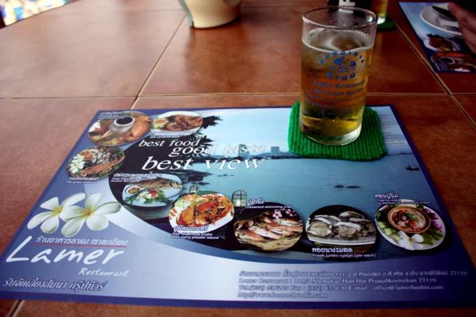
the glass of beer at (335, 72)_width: 2.5 in.
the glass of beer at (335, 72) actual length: 5.2 in.
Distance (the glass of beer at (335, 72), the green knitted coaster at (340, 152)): 3.2 in.
